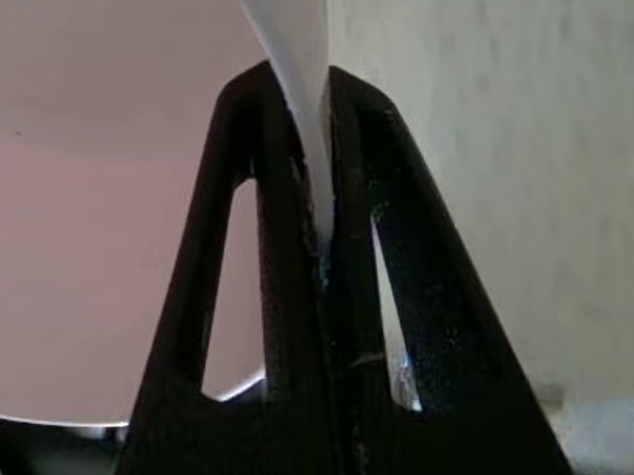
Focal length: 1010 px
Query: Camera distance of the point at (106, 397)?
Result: 166 millimeters
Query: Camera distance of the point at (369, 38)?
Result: 186 millimeters
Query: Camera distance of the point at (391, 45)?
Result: 186 millimeters
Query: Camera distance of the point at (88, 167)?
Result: 180 millimeters
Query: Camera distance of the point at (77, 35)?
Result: 167 millimeters
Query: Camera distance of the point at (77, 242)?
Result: 178 millimeters
